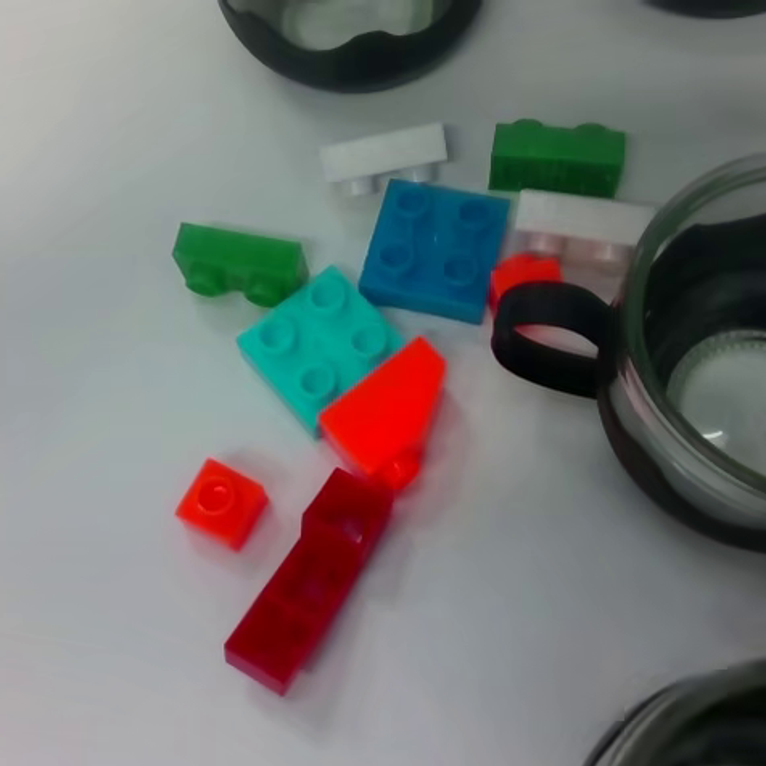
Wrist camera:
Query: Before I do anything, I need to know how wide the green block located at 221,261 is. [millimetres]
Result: ~14 mm
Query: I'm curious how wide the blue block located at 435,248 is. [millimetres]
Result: ~30 mm
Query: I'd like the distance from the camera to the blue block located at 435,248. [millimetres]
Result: ~240 mm
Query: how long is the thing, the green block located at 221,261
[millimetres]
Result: ~33 mm
